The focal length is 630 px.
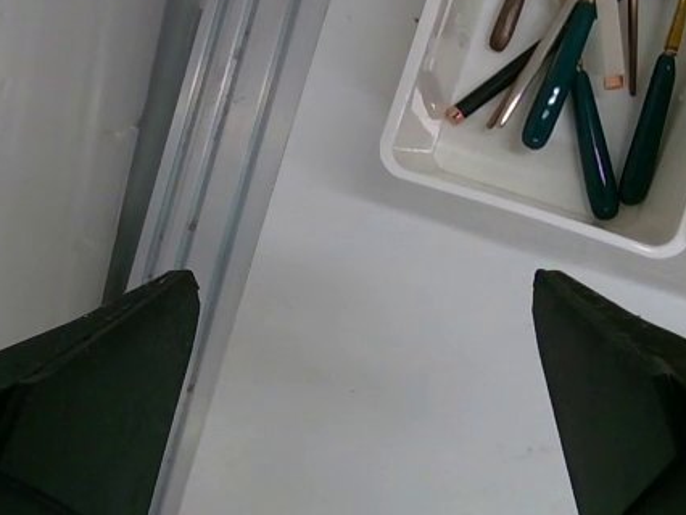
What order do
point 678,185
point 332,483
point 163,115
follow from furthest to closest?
point 163,115 > point 332,483 > point 678,185

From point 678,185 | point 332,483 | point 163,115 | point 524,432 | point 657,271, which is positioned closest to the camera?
point 678,185

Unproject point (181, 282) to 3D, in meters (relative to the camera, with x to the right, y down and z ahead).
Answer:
(-0.036, 0.005, 0.144)

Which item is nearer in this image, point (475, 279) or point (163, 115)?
point (475, 279)

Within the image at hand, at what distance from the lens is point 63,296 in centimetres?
46.6

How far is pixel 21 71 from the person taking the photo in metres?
0.368

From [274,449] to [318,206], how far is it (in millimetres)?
157

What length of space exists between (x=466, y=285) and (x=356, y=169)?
0.322 feet

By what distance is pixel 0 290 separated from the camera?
40.5 centimetres

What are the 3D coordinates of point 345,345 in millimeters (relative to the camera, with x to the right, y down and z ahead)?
(2, 54, 397)

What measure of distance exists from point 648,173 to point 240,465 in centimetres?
30.6

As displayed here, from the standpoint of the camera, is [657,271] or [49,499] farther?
[657,271]

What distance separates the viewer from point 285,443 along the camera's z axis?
1.344 ft

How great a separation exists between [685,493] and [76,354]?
85 mm

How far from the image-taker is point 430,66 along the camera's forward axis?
301 mm

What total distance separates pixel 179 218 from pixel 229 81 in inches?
4.03

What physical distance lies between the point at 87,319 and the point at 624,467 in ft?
0.300

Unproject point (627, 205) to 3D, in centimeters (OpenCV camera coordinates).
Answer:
(15.8, -2.9, 33.7)

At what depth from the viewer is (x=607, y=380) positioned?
0.319ft

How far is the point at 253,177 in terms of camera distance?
42.6 cm

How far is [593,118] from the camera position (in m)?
0.334

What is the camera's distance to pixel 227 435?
421 mm

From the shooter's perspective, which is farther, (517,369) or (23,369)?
(517,369)
